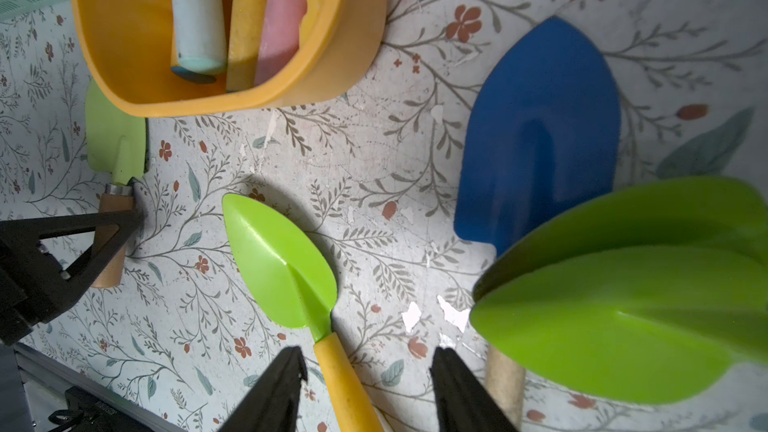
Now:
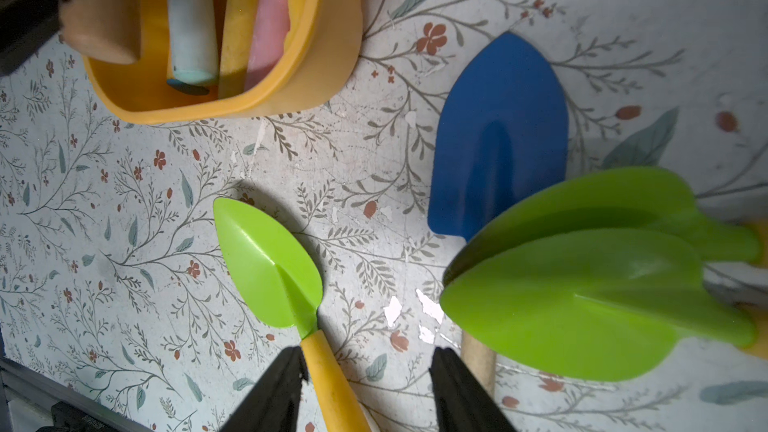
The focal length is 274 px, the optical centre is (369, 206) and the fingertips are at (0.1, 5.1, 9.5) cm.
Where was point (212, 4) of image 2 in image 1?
out of view
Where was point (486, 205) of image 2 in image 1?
[521, 210]
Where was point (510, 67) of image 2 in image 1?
[554, 57]
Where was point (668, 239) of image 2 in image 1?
[732, 257]
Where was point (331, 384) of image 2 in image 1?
[345, 386]
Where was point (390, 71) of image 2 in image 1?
[416, 60]
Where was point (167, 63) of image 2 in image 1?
[171, 49]
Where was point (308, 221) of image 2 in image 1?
[322, 220]
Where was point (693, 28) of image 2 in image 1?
out of view
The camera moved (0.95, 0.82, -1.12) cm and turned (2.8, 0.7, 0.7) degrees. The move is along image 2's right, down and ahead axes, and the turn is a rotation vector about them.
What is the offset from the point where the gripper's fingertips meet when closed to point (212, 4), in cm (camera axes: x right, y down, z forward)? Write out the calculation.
Match in image 1: out of view, so can't triangulate
Depth ≈ 17.9 cm
Right of the camera ≈ -10.3 cm
Down from the camera ≈ -12.3 cm
Offset = (right, down, depth) - fingertips = (-10.3, -12.3, 17.9) - (0.1, 5.1, 9.5) = (-10.4, -17.4, 8.4) cm
Between the fingers? no
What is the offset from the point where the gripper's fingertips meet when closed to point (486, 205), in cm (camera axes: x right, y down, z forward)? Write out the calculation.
Match in image 1: (521, 210)
Lens distortion: small
Without the rotation = (521, 210) rotated by (-2.8, -0.7, -0.7) degrees = (517, 222)
Shift in x = 517 - 486 = 31 px
Pixels from centre = 517 - 369 = 148 px
Depth = (focal length * move right - pixels from centre * move ahead) / shift = (274 * 0.95 - 148 * (-1.12)) / 31 = (260.3 - (-165.76)) / 31 = 426.06 / 31 = 13.7 cm
Right of the camera = (x - centre x) * depth / focal length = (486 - 369) * 13.7 / 274 = 5.8 cm
Down from the camera = (y - centre y) * depth / focal length = (205 - 206) * 13.7 / 274 = 0.0 cm
Offset = (right, down, depth) - fingertips = (5.8, 0.0, 13.7) - (0.1, 5.1, 9.5) = (5.7, -5.1, 4.2) cm
Between the fingers? no
